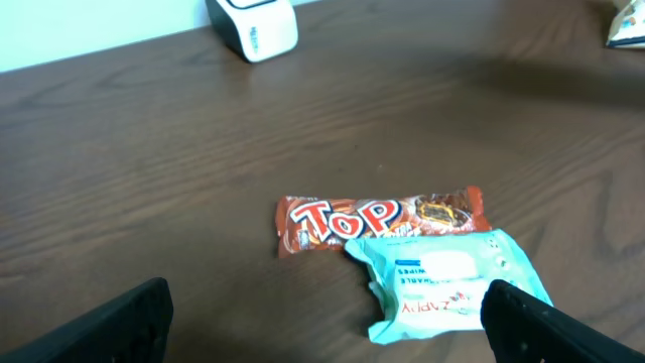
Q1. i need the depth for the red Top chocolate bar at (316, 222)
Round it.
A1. 0.26 meters.

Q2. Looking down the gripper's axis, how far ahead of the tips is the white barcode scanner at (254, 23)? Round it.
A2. 0.39 meters.

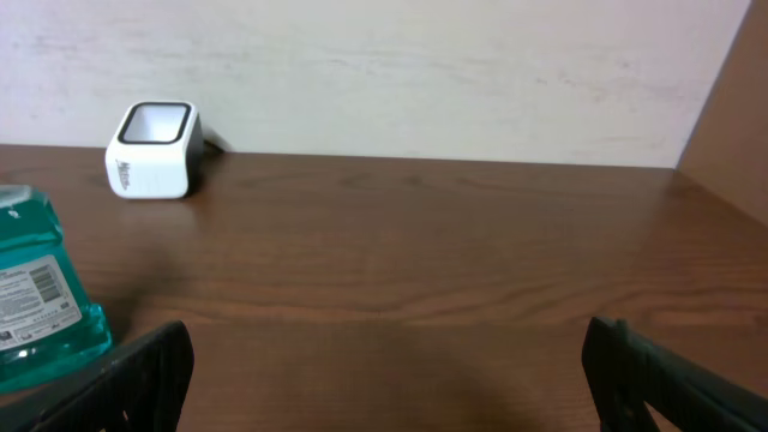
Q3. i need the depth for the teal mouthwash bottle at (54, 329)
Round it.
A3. 0.24 meters.

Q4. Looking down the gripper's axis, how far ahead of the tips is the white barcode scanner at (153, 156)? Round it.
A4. 0.36 meters.

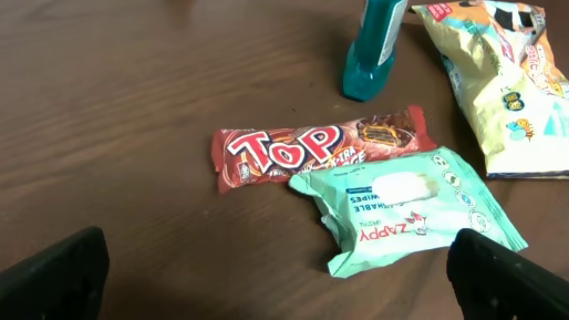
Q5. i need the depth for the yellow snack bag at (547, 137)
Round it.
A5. 0.24 meters.

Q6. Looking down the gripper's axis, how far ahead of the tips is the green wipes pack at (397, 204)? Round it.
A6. 0.10 meters.

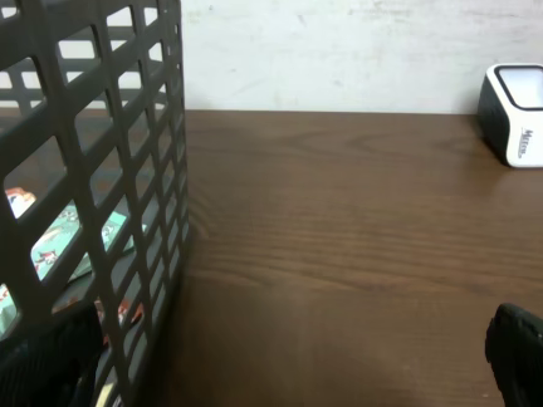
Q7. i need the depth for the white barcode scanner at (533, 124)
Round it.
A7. 0.44 meters.

